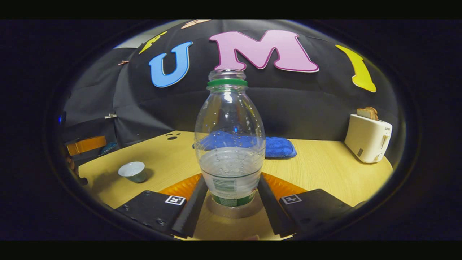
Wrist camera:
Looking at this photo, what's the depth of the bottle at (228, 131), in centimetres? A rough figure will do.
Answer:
Roughly 9 cm
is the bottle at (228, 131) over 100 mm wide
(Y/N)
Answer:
N
